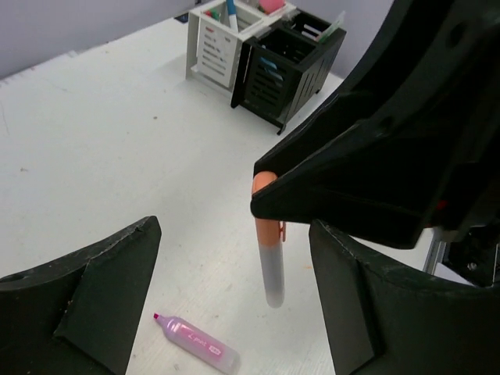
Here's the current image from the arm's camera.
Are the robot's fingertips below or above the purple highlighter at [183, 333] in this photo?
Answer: above
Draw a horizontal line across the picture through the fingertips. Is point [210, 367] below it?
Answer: yes
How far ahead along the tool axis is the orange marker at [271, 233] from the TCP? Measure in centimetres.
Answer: 1.1 cm
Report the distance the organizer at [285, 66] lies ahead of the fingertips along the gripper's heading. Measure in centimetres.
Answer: 35.4 cm
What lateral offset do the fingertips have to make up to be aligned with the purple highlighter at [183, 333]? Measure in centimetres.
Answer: 6.0 cm to the left
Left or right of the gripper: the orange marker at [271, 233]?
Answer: right
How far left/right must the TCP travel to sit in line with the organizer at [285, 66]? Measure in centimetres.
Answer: 6.5 cm to the right
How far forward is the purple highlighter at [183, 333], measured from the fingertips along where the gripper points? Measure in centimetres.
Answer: 0.6 cm
